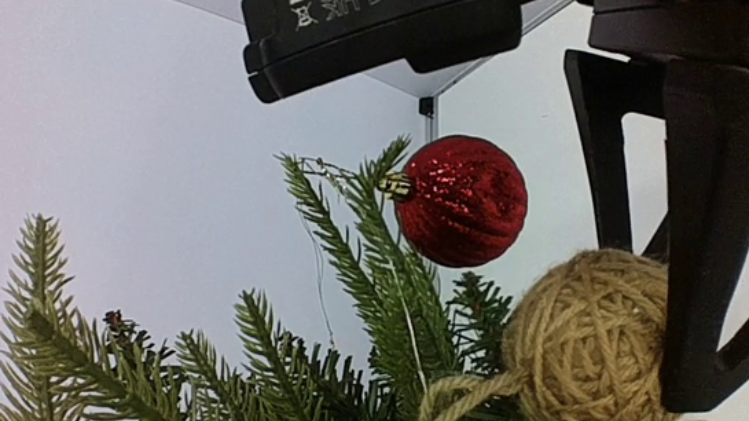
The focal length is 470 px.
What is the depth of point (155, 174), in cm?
47.3
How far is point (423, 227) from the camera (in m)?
0.192
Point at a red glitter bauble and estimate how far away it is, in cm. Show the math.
Pixel: (462, 208)
Endpoints: (453, 265), (471, 137)
Apparent span = √((471 - 453)² + (265 - 137)²) = 129 px
True span ≈ 5.5 cm
Distance = focal length · true span / apparent span = 470 · 5.5 / 129 = 20.0 cm
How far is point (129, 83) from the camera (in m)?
0.477
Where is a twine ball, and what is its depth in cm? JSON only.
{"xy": [584, 335], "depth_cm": 9.4}
